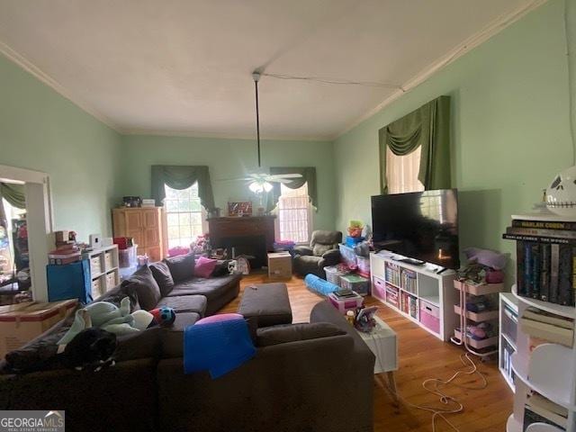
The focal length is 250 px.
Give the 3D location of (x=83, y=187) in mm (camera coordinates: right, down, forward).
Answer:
(-2973, -412, 3691)

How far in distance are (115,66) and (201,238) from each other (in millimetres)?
3437

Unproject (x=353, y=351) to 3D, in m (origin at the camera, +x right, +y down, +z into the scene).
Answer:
(0.39, 0.81, 1.52)

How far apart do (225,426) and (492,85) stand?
11.1 feet

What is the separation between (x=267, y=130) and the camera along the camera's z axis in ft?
17.3

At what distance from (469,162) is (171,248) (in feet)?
17.1

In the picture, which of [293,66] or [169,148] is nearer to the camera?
[293,66]

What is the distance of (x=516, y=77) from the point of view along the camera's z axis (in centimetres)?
215

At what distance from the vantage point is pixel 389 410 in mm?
1808

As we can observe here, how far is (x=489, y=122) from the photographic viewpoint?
7.93ft

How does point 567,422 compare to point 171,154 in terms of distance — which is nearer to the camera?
point 567,422

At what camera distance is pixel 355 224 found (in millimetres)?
4758

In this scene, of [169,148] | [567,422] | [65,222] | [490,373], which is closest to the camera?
[567,422]

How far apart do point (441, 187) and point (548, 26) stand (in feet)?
4.95

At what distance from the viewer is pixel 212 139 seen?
5512 mm

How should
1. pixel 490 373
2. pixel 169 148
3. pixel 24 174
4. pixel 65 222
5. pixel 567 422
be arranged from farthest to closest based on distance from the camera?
pixel 169 148 > pixel 65 222 > pixel 24 174 > pixel 490 373 > pixel 567 422

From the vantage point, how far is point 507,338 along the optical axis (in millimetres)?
2033

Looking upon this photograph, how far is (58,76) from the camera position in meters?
2.91

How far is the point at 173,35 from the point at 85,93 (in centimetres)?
200

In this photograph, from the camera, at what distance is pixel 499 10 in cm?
208

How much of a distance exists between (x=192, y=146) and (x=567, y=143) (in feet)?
18.0

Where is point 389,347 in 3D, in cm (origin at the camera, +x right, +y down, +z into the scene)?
(78, 102, 197)

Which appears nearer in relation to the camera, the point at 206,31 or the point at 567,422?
the point at 567,422
